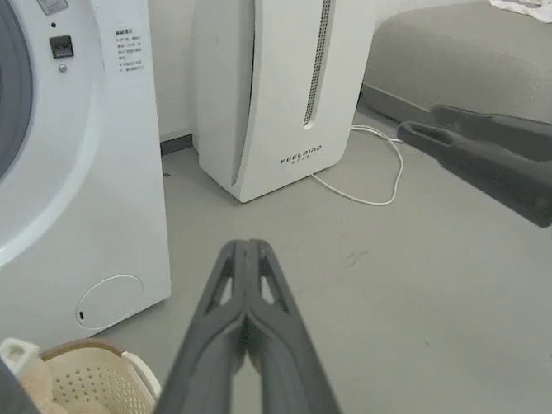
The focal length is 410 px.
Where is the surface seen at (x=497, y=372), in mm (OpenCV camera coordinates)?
(397, 298, 715)

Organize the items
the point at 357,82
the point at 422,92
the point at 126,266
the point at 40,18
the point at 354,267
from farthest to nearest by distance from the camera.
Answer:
the point at 422,92 → the point at 357,82 → the point at 354,267 → the point at 126,266 → the point at 40,18

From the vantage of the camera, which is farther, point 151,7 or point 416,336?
point 151,7

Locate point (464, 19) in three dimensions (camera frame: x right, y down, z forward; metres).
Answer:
(0.676, -0.677, 1.497)

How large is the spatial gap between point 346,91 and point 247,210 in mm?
385

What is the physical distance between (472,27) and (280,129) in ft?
3.044

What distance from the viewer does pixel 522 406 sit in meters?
0.666

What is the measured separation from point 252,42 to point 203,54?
15.8 centimetres

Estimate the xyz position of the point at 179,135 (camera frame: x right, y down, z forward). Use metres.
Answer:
(-0.289, -0.210, 1.187)

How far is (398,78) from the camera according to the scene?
4.883 ft

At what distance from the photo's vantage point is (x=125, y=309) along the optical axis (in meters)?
0.674

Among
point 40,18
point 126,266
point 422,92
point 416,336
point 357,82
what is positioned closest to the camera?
point 40,18

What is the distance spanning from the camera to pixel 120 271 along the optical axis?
2.036 feet

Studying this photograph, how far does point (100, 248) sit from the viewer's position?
0.570 meters

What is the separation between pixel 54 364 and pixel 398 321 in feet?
1.979

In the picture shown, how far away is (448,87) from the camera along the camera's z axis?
1.353 metres

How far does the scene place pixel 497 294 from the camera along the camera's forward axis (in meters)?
0.868

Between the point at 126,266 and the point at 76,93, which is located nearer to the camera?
the point at 76,93

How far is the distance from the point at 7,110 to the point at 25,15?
0.327 ft

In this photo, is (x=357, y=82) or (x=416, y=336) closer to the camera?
(x=416, y=336)

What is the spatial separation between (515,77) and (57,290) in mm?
1293

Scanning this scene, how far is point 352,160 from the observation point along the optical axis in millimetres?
1264

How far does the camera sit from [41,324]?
56.6cm
